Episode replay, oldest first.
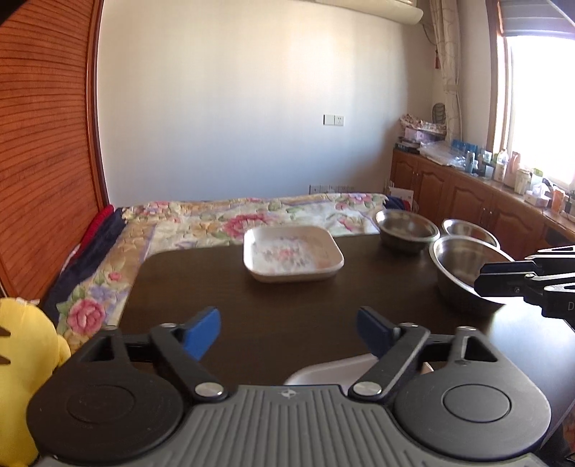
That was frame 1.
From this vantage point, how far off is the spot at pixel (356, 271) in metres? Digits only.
0.404
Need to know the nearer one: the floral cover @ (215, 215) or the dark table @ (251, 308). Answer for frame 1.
dark table
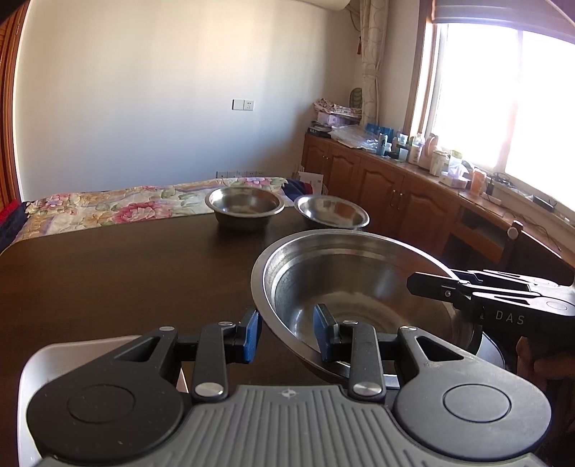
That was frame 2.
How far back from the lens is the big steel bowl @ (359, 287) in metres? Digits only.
0.217
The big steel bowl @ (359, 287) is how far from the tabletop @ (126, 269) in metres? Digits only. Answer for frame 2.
0.285
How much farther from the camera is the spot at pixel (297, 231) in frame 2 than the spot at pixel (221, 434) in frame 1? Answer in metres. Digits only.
0.410
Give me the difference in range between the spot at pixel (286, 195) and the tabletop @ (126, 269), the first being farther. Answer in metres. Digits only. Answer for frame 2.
1.055
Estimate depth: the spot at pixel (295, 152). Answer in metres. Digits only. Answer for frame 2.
2.275
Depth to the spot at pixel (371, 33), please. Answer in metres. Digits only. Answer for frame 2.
1.524
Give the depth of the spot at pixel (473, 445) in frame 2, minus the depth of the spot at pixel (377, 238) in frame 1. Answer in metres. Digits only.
-0.467
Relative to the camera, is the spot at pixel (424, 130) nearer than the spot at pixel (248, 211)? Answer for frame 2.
no
